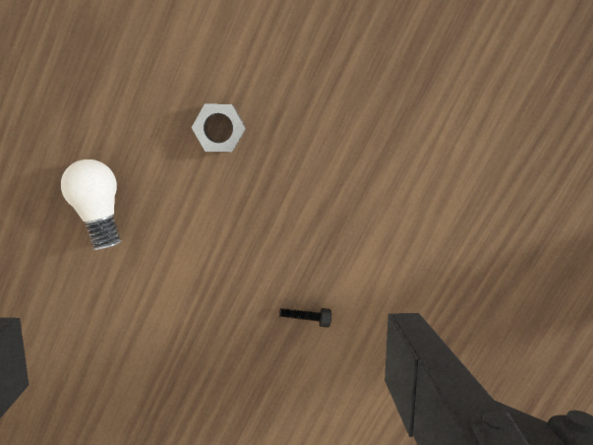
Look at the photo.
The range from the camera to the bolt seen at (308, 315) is 29.2 centimetres.
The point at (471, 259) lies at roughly 29.8 centimetres from the camera.
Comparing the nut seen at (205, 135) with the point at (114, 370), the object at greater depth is the point at (114, 370).
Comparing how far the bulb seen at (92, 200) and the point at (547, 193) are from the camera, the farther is the point at (547, 193).
